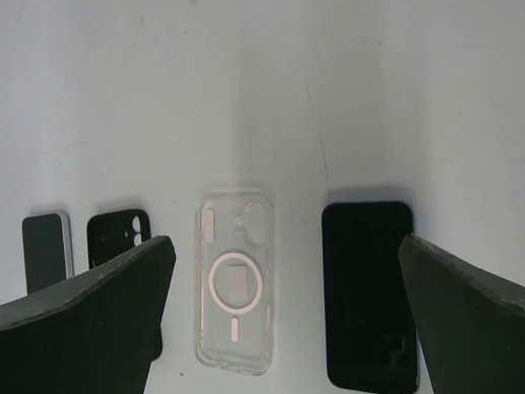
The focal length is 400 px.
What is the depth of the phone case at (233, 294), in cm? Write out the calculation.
Actual size ≈ 15.9 cm
Edge pixels: (233, 369), (235, 193)
Apparent size = sqrt((235 - 233)^2 + (369 - 193)^2) = 176 px
Distance = focal length * actual size / apparent size = 400 * 15.9 / 176 = 36.1 cm
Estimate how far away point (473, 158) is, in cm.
28.4
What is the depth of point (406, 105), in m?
0.305
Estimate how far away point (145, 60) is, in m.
0.410
